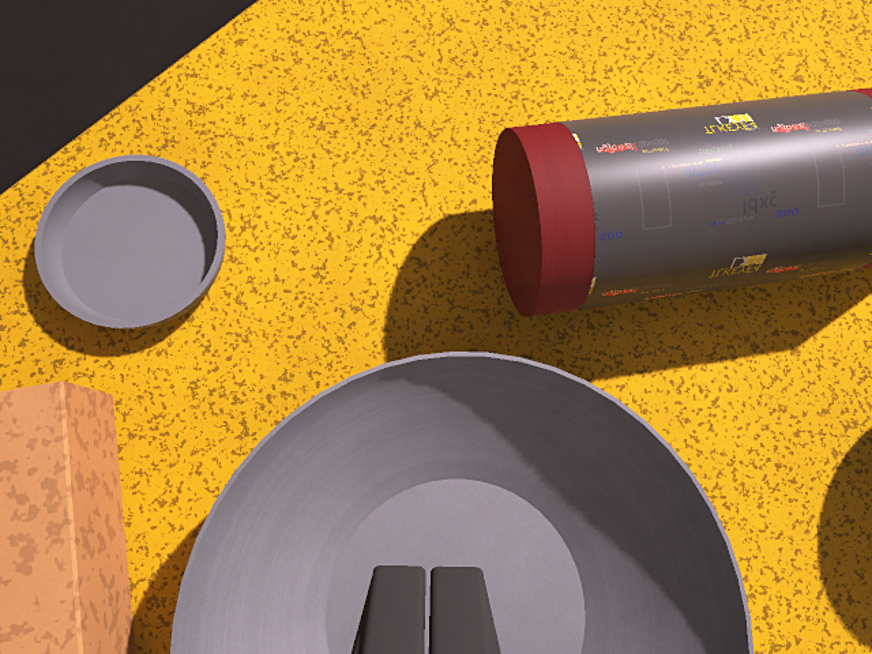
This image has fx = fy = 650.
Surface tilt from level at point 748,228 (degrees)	38°
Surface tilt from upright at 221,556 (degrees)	37°
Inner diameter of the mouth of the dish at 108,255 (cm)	5.5 centimetres
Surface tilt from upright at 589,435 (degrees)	44°
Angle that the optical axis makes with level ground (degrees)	77°
